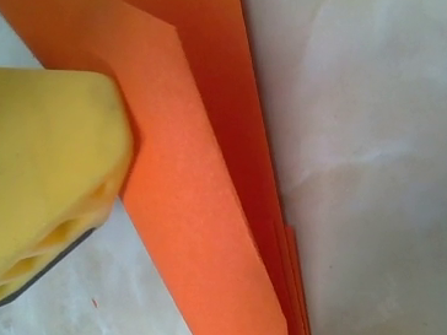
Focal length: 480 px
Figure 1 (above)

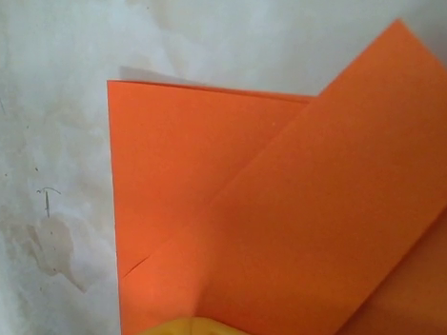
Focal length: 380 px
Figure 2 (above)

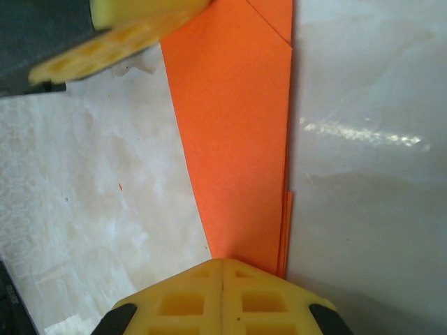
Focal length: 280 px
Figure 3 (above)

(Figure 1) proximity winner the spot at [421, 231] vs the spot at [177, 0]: The spot at [421, 231].
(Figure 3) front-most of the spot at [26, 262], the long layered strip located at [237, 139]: The long layered strip located at [237, 139].
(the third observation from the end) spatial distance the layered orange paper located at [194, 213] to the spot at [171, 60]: 1.2 inches.
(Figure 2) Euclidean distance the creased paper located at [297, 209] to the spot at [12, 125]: 4.9 inches.
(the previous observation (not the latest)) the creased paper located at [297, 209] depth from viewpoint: 2.7 inches.
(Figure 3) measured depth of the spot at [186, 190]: 4.2 inches.
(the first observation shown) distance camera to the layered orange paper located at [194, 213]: 3.9 inches.
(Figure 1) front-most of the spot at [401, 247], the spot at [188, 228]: The spot at [401, 247].
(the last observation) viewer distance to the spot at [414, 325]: 2.4 inches.
